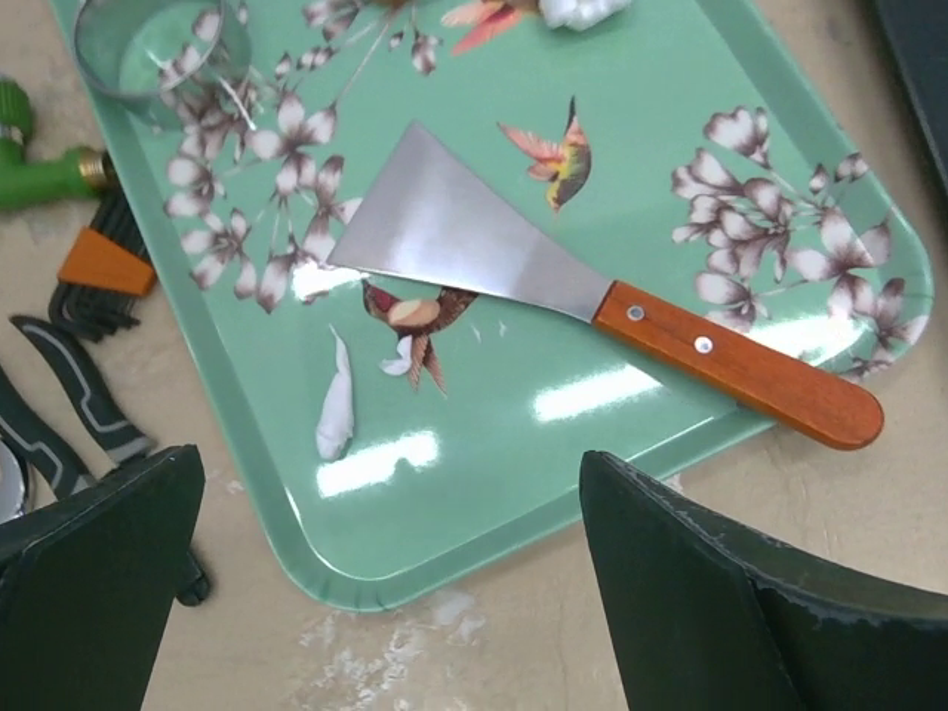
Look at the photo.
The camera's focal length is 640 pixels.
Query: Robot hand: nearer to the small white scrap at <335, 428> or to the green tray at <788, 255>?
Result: small white scrap
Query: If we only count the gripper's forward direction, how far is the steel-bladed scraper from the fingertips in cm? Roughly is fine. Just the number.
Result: 17
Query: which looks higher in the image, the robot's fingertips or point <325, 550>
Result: the robot's fingertips
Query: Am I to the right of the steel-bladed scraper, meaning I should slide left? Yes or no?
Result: no
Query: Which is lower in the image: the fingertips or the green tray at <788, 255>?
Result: the fingertips
